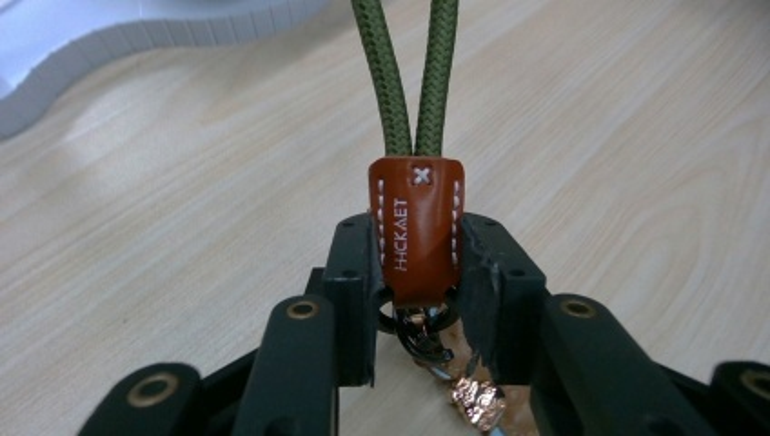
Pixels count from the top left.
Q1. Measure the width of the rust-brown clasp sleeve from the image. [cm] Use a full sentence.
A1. The real-world width of the rust-brown clasp sleeve is close to 2 cm.

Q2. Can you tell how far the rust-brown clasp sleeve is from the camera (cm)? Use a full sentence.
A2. In camera coordinates, the rust-brown clasp sleeve has a depth of 9 cm.

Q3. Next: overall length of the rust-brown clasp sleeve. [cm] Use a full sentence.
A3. The estimated length of the rust-brown clasp sleeve is 3 cm.

